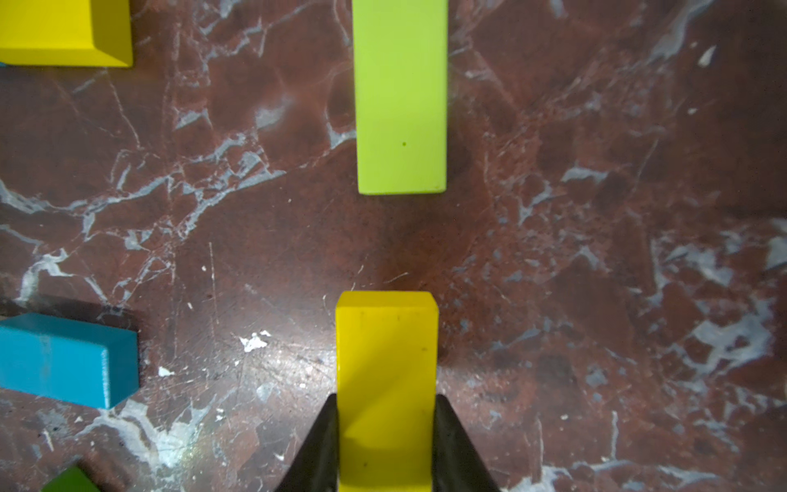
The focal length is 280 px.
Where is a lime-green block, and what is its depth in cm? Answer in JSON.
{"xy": [400, 97], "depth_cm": 8.9}
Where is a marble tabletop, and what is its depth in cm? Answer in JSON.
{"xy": [597, 255], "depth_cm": 10.3}
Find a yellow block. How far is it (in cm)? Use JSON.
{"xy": [386, 353], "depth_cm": 8.2}
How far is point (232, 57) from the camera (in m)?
0.109
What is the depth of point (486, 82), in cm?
9.9
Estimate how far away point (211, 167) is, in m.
0.116
